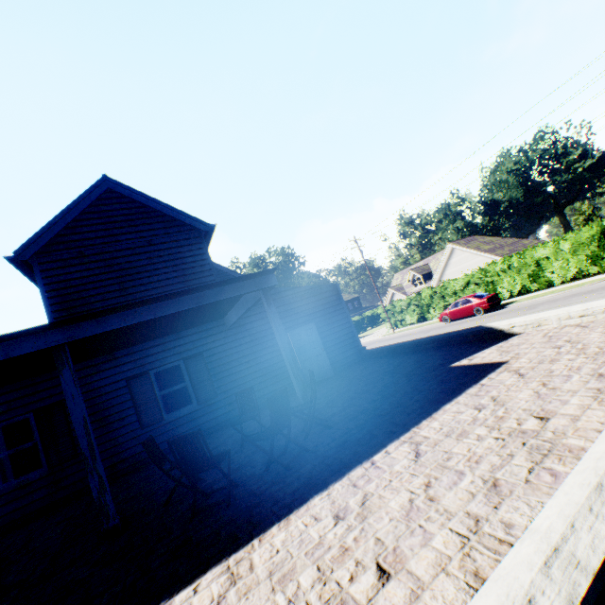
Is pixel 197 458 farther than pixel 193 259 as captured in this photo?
No

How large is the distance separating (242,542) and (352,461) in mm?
1624

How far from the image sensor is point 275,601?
7.61ft

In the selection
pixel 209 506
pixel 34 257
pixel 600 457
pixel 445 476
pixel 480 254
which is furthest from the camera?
pixel 480 254

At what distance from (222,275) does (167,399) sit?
43.0ft

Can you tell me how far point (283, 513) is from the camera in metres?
3.49

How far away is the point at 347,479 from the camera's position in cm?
369

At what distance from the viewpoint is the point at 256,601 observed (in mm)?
2387

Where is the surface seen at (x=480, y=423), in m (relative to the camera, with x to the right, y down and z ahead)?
(2.24, 1.52, 3.81)

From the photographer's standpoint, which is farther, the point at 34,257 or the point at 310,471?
the point at 34,257

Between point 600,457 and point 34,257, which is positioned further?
point 34,257

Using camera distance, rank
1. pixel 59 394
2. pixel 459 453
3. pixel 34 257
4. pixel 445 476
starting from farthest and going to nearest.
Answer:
pixel 34 257, pixel 59 394, pixel 459 453, pixel 445 476

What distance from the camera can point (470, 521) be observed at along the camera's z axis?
2.36 meters

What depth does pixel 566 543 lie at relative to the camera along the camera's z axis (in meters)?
1.56

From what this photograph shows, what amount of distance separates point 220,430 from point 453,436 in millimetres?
7741

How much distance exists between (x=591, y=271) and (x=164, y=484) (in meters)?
26.7

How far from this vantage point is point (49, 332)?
15.9 ft

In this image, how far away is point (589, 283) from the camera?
18391 millimetres

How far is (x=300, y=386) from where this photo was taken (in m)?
6.70

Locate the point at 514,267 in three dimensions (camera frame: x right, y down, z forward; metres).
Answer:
(16.93, -2.83, 24.12)

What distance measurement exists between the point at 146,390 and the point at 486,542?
9.72 m

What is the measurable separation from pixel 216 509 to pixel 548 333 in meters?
7.20

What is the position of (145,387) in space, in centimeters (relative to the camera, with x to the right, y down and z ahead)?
(-496, 267, 954)
